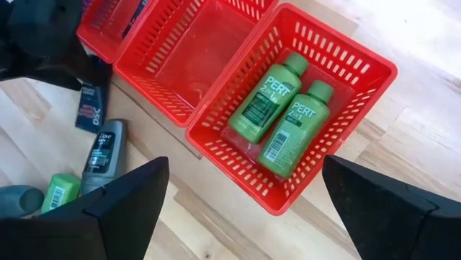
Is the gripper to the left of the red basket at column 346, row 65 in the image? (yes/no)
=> yes
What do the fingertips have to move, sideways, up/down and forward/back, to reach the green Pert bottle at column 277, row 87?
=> right: 0.037 m; up: 0.013 m; forward: 0.134 m
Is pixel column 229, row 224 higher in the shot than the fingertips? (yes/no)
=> no
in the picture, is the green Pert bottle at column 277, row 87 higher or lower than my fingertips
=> higher
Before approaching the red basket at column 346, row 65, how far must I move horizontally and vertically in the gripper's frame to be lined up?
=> right: 0.097 m; up: 0.036 m
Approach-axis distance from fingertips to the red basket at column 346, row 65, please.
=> about 0.126 m
